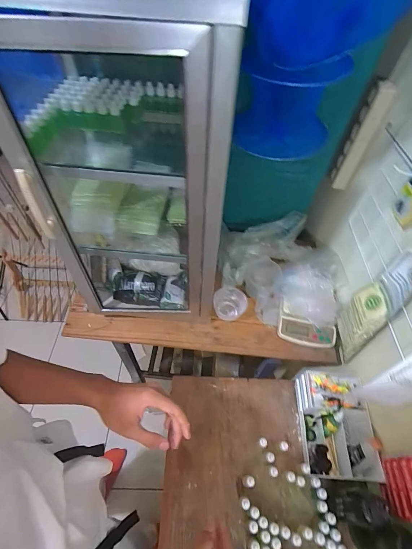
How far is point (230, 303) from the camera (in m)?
0.803
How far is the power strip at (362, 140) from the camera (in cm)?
71.7
